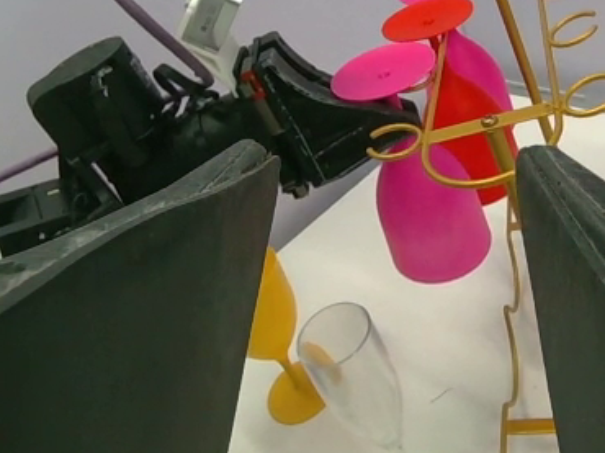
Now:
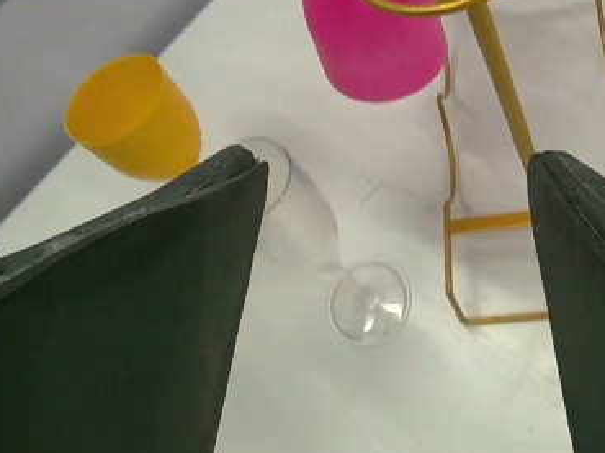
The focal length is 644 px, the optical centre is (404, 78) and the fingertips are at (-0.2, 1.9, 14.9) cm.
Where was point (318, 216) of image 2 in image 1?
[388, 381]
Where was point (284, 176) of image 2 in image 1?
[362, 333]
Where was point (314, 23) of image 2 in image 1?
[384, 214]
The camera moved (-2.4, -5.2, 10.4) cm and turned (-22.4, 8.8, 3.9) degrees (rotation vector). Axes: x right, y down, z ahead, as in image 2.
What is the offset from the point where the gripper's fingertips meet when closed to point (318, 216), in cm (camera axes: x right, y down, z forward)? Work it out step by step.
Same point in image 1: (388, 381)
Lens distortion: small
Without the rotation = (388, 381) rotated by (22.4, -8.8, -3.9) degrees = (304, 115)
Parallax in y = 115 - 216 = -101 px
Pixels from centre = 115 - 78 = 37 px
Depth = (focal length · move down - pixels from centre · move ahead) / parallax = (644 · (-5.2) - 37 · 10.4) / (-101) = (-3348.8 - 384.8) / (-101) = -3733.6 / (-101) = 37.0 cm
Right of the camera = (x - centre x) · depth / focal length = (318 - 404) · 37.0 / 644 = -4.9 cm
Down from the camera = (y - centre y) · depth / focal length = (216 - 78) · 37.0 / 644 = 7.9 cm
From the fingertips = (right, down, depth) - fingertips = (-4.9, 7.9, 37.0) - (-0.2, 1.9, 14.9) = (-4.7, 6.0, 22.1) cm
Between the fingers? no
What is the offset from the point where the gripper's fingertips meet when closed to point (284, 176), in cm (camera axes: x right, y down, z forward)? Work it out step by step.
Same point in image 1: (362, 333)
Lens distortion: small
Without the rotation = (362, 333) rotated by (22.4, -8.8, -3.9) degrees = (275, 76)
Parallax in y = 76 - 176 = -100 px
Pixels from centre = 76 - 78 = -2 px
Depth = (focal length · move down - pixels from centre · move ahead) / parallax = (644 · (-5.2) - (-2) · 10.4) / (-100) = (-3348.8 - (-20.8)) / (-100) = -3328 / (-100) = 33.3 cm
Right of the camera = (x - centre x) · depth / focal length = (284 - 404) · 33.3 / 644 = -6.2 cm
Down from the camera = (y - centre y) · depth / focal length = (176 - 78) · 33.3 / 644 = 5.1 cm
From the fingertips = (right, down, depth) - fingertips = (-6.2, 5.1, 33.3) - (-0.2, 1.9, 14.9) = (-6.0, 3.2, 18.4) cm
Between the fingers? no
